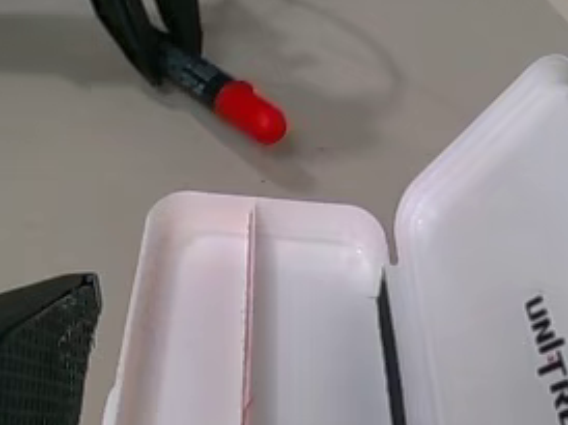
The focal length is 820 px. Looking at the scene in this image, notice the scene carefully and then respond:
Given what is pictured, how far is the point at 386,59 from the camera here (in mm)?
425

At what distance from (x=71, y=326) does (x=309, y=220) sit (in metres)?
0.216

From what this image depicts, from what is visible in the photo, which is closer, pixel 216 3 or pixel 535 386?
pixel 535 386

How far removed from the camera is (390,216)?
331mm

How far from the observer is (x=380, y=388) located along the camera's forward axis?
26.4 centimetres

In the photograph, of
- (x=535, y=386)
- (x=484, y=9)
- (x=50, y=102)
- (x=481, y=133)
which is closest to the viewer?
(x=535, y=386)

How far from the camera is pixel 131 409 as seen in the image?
253mm

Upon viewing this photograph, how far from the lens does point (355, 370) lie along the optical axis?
269mm

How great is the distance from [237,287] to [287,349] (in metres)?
0.034

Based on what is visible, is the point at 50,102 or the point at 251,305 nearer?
the point at 251,305

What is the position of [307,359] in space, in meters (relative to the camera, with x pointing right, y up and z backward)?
(0.008, -0.049, -0.270)

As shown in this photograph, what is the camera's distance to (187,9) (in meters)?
0.369

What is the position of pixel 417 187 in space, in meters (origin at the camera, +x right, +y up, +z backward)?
(0.046, 0.008, -0.283)

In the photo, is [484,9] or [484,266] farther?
[484,9]

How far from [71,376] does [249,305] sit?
7.35 inches

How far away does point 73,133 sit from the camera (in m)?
0.351

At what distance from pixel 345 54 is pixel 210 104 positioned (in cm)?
9.8

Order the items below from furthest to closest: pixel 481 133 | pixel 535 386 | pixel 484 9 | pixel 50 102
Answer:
pixel 484 9, pixel 50 102, pixel 481 133, pixel 535 386

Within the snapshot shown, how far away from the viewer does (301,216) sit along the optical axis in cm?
30.6

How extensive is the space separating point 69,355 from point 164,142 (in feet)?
0.869

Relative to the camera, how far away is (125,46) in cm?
36.7

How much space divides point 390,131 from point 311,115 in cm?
3.7

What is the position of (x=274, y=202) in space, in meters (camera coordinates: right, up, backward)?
(-0.003, 0.004, -0.303)
